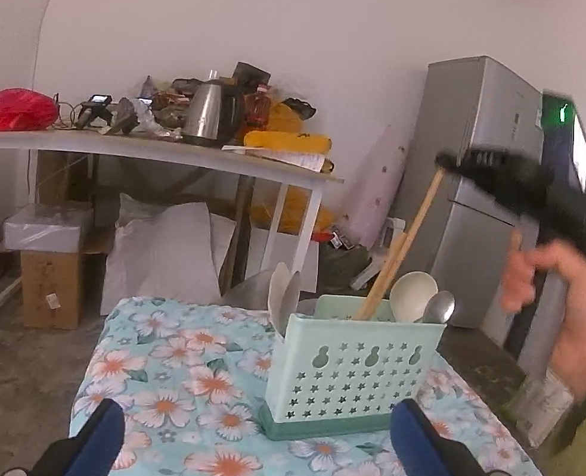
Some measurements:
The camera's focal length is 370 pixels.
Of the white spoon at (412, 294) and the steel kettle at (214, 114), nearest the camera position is the white spoon.
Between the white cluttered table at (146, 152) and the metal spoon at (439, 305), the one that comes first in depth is the metal spoon.
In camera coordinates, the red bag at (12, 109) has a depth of 77.8 cm.
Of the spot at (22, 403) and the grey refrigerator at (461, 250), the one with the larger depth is the grey refrigerator at (461, 250).
